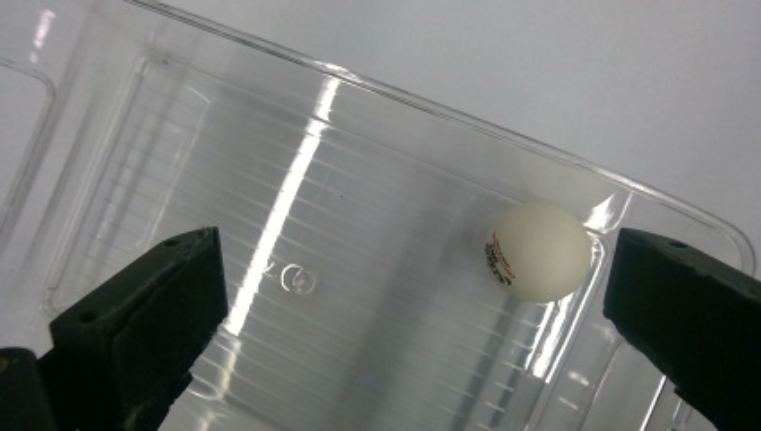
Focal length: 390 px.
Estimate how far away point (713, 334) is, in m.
0.065
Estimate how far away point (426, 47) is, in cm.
19.2
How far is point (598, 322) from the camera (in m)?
0.183
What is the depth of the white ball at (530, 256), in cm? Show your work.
Real size ~ 3.7 cm
Edge pixels: (494, 275), (584, 230)
Size in the image = sqrt((584 - 494)**2 + (275 - 230)**2) = 101 px
Depth = focal length * real size / size in the image = 390 * 3.7 / 101 = 14.3 cm
